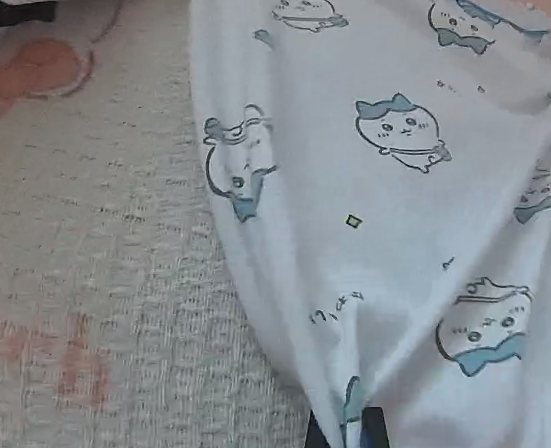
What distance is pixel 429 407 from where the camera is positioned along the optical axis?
121 millimetres

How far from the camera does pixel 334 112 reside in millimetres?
171

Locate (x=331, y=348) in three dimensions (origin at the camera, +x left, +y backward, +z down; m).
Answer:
(-0.016, -0.122, 0.036)

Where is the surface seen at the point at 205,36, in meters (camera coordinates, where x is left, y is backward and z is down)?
(0.031, -0.171, -0.078)

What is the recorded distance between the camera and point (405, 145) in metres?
0.17

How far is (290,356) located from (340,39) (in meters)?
0.14

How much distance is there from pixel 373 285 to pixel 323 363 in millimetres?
33

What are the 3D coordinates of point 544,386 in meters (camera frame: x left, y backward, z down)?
(-0.104, -0.139, 0.060)

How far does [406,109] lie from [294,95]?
0.05 metres

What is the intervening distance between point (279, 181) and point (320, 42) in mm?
76

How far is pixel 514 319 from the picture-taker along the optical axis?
143 mm

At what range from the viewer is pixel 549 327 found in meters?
0.15

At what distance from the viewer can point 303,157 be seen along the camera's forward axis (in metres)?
0.16

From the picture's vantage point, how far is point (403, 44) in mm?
196

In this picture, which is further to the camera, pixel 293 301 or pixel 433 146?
pixel 433 146

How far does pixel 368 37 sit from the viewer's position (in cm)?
19.0

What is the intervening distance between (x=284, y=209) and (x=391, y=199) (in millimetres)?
43

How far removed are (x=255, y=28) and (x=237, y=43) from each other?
0.01m

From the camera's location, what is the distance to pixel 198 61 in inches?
6.59
